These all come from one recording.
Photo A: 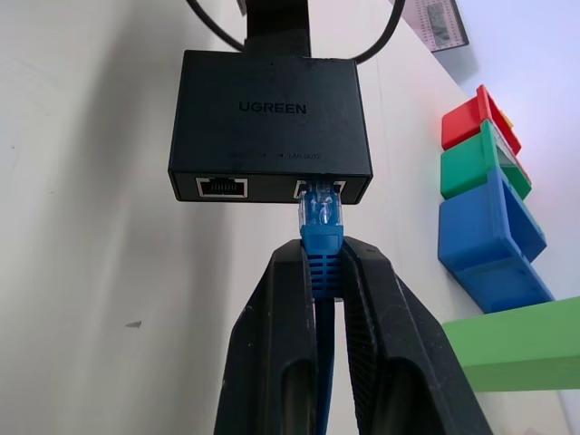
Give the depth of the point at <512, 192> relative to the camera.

The z-distance from the camera to the point at <512, 192> is 0.454 m.

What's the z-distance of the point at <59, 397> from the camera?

Relative to the camera, the point at <59, 397> sits at a depth of 0.141 m.

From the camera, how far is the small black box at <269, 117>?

The small black box at <269, 117> appears at a camera distance of 0.114 m.

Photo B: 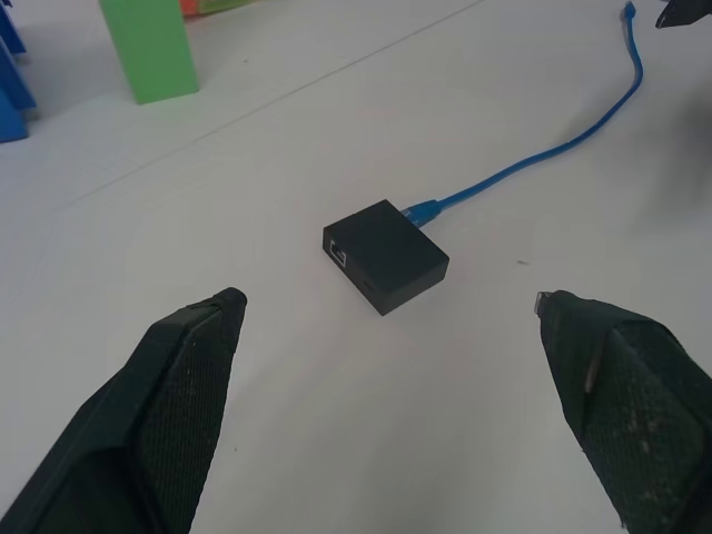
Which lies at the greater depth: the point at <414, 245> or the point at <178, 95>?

As for the point at <414, 245> and the point at <178, 95>, the farther away is the point at <178, 95>.

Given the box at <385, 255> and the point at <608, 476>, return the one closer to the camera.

Between the box at <385, 255> and the point at <608, 476>, the one that comes first in depth is the point at <608, 476>.

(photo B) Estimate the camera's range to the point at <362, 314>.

The distance between the camera and the point at <362, 314> comes out to 0.222 m.

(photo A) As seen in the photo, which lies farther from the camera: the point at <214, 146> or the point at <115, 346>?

Of the pair the point at <214, 146> and the point at <115, 346>, the one farther out is the point at <115, 346>.

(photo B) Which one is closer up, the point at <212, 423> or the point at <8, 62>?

Out of the point at <212, 423> and the point at <8, 62>, closest to the camera is the point at <212, 423>.

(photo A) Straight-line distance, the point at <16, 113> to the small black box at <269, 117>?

The point at <16, 113> and the small black box at <269, 117> are 0.138 m apart.

